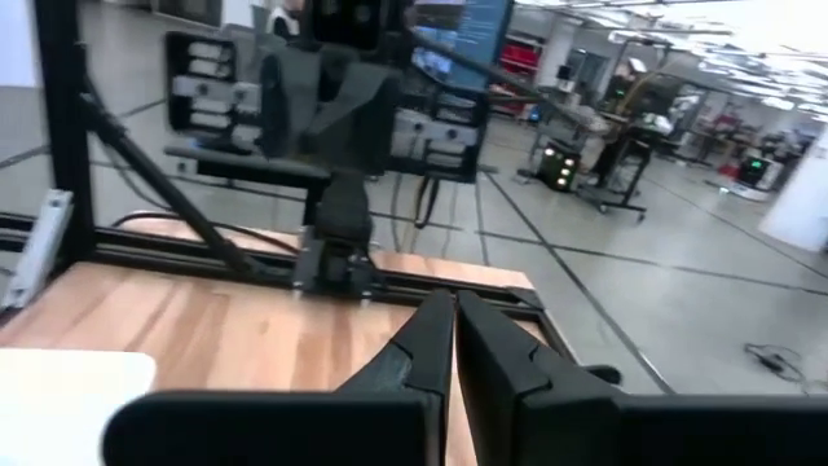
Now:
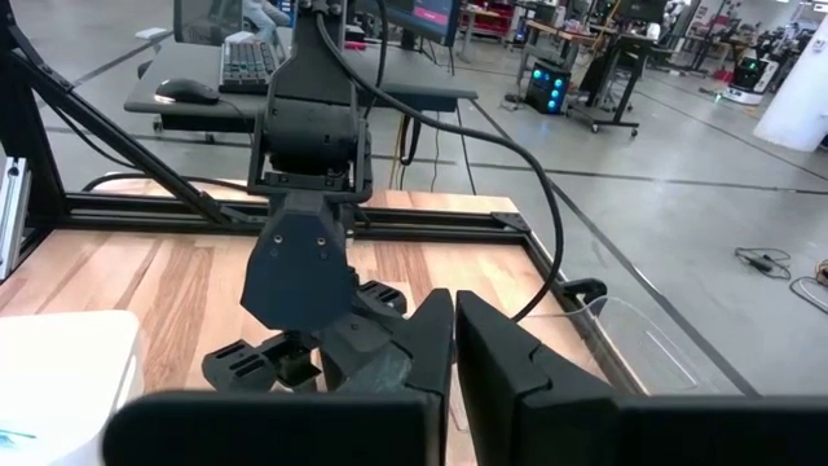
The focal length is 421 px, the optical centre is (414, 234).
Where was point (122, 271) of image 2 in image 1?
[138, 310]
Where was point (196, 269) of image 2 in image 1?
[211, 316]
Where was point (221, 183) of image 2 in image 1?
[244, 230]
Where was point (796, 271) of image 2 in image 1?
[808, 374]
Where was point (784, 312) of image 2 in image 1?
hidden
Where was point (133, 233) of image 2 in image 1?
[154, 273]
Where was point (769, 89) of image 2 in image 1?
[773, 188]
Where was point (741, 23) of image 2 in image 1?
[744, 124]
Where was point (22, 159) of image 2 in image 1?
[68, 193]
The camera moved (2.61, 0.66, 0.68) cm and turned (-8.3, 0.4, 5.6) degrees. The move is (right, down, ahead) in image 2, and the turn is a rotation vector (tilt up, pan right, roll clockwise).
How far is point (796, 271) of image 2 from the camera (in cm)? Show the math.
Match in image 1: (808, 374)
Lens distortion: small
Corrected for the turn = (808, 374) rotated by (8.3, -0.4, -5.6) degrees = (799, 271)
Parallax in x = 799 - 796 = 3 px, too small to triangulate
Estimated depth ~ 278.0 cm
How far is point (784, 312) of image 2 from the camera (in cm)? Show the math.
Match in image 1: hidden, so can't triangulate
Estimated depth ~ 235.0 cm
